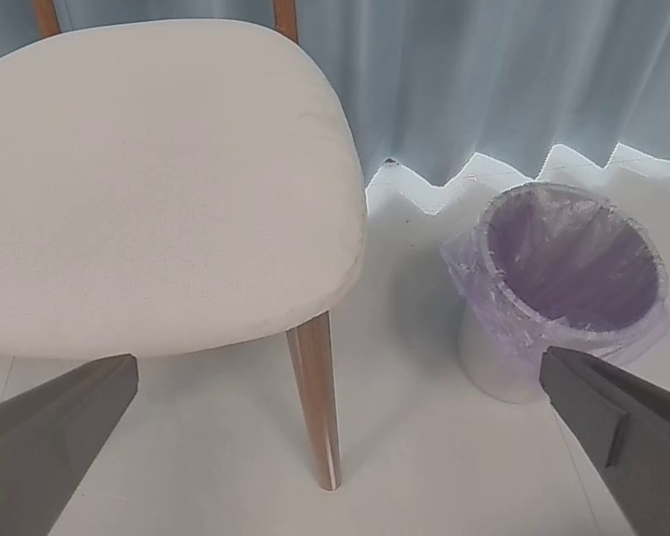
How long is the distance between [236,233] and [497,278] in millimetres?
326

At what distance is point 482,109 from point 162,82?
26.27 inches

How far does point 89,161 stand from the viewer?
0.878 ft

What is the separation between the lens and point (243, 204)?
0.783 feet

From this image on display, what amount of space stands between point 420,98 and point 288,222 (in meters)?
0.616

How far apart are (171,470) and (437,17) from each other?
78.1cm

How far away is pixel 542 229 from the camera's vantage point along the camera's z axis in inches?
22.64

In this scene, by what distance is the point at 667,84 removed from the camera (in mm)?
782

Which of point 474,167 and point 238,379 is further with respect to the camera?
point 474,167

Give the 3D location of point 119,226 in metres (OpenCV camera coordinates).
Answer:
(-0.122, -0.019, 0.234)

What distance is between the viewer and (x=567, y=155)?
3.205 ft

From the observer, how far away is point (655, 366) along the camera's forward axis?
0.636 m

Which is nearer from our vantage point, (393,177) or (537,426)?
(537,426)

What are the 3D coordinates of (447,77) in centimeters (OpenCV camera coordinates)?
(19.3, -31.2, 67.4)

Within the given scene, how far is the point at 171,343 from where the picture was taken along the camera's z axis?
209mm

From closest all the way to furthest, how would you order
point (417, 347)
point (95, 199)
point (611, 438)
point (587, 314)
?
point (611, 438) < point (95, 199) < point (587, 314) < point (417, 347)

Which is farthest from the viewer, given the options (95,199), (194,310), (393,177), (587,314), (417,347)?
(393,177)

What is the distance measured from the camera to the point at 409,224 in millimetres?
852

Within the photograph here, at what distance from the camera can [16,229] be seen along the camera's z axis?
231mm

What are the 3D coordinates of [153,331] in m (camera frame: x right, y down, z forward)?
(-0.086, 0.033, 0.206)

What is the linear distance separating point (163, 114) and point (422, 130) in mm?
598

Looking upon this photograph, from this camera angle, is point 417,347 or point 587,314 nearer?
point 587,314

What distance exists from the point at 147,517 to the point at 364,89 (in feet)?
2.299
